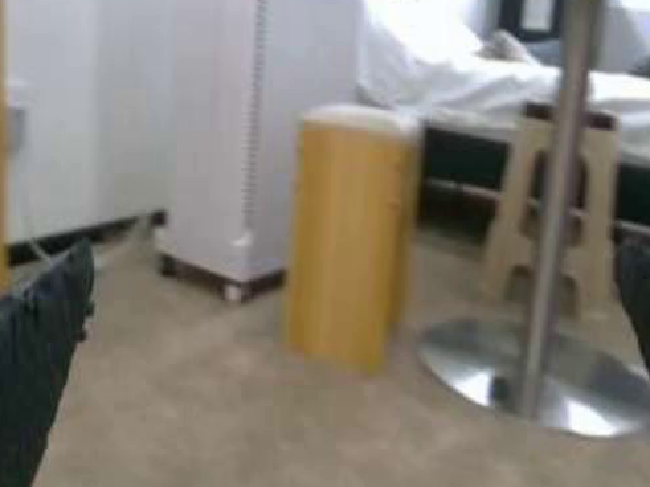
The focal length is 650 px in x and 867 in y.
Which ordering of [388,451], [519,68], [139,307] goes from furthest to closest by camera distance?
[519,68]
[139,307]
[388,451]

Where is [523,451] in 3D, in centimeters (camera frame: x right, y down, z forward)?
(36.5, 28.7, 119.2)

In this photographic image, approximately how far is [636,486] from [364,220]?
629 mm

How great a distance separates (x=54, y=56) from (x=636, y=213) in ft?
6.549

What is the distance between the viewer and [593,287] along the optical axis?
1898 mm

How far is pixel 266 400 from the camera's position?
1.233 meters

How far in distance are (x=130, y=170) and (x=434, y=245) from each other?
116.2cm

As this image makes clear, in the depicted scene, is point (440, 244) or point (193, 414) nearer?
point (193, 414)

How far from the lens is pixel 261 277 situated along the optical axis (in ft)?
5.739

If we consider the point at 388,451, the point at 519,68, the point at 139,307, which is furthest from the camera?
the point at 519,68

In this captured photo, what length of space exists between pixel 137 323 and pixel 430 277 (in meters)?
1.005

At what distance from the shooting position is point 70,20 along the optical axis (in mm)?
1782

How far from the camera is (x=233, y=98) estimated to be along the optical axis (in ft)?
5.228

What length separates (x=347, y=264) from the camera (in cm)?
139.1

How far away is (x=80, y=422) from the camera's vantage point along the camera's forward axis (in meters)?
1.082

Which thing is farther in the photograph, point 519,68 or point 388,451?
point 519,68

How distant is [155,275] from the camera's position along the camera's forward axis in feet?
5.799

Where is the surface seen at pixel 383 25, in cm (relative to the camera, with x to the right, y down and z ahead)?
(24.0, -67.7, 269.7)

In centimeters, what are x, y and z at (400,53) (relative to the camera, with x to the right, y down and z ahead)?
(30.8, -58.6, 267.4)

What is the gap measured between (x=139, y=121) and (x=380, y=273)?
40.98 inches

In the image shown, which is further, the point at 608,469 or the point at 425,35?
the point at 425,35

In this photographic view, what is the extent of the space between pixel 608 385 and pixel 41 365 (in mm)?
1539

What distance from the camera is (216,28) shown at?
5.241 feet
